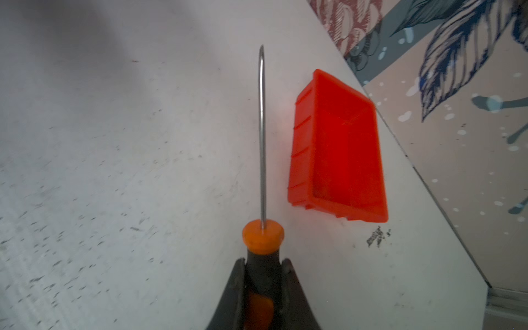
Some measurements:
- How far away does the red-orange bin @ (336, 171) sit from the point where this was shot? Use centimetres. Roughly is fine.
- around 32cm
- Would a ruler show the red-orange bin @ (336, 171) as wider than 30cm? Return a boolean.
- false
